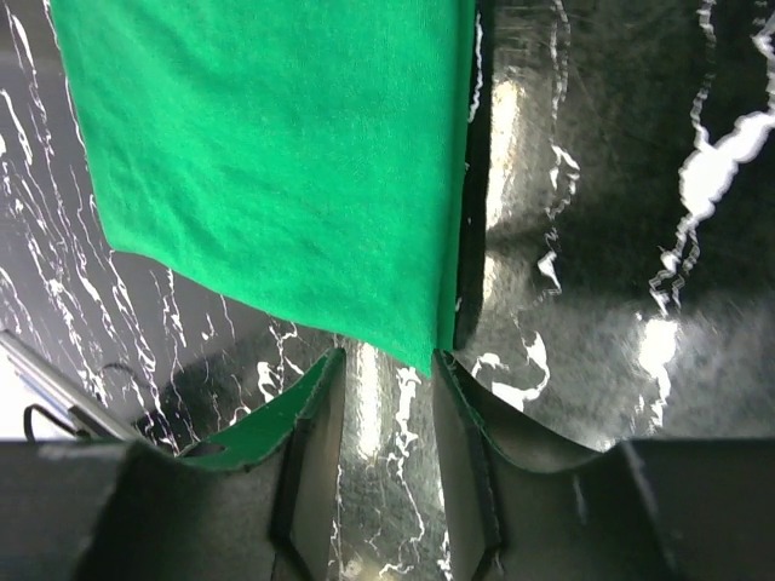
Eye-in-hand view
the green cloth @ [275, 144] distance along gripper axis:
74 mm.
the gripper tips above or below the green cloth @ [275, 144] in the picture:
Below.
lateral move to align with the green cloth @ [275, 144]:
41 mm left.
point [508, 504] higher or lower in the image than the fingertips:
Lower.
